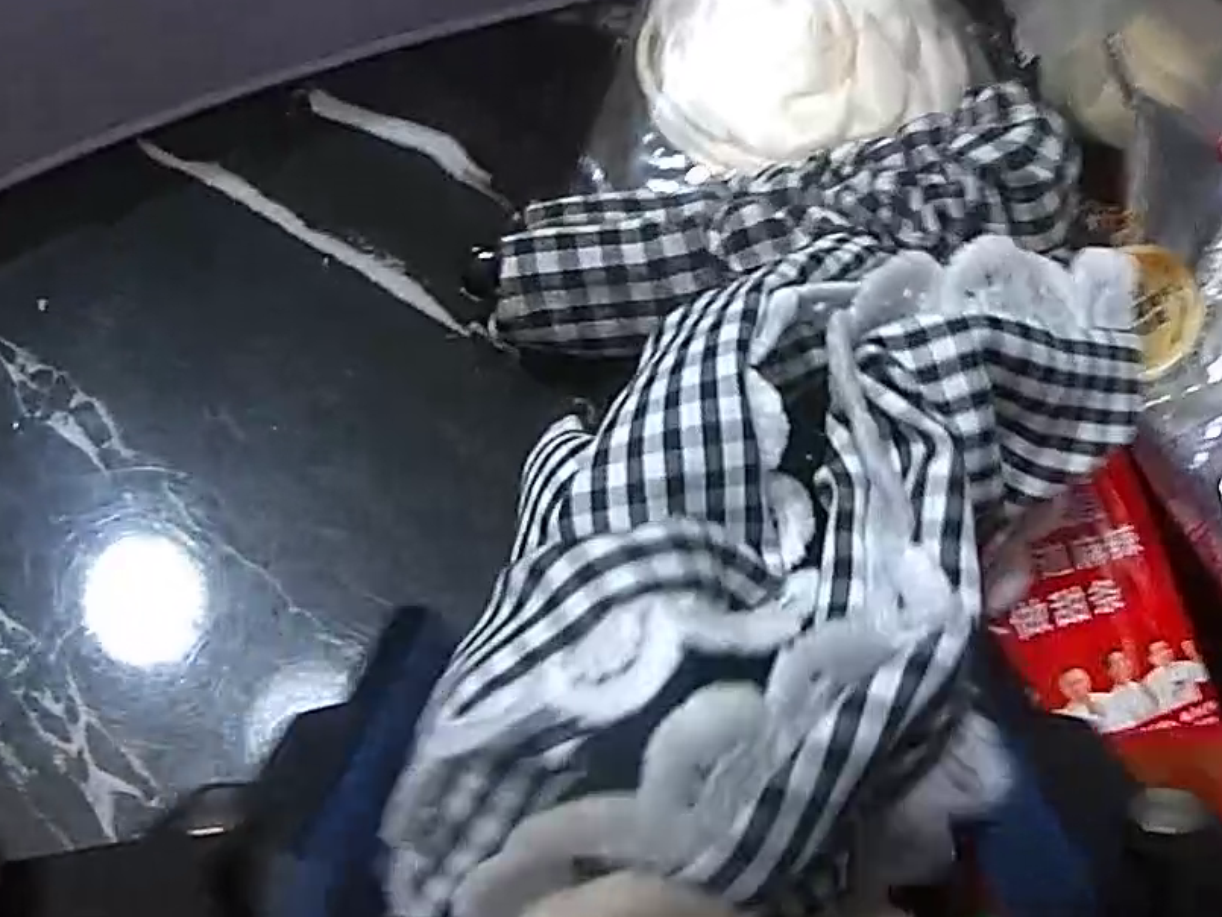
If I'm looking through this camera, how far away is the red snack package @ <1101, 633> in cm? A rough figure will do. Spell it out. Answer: thirteen centimetres
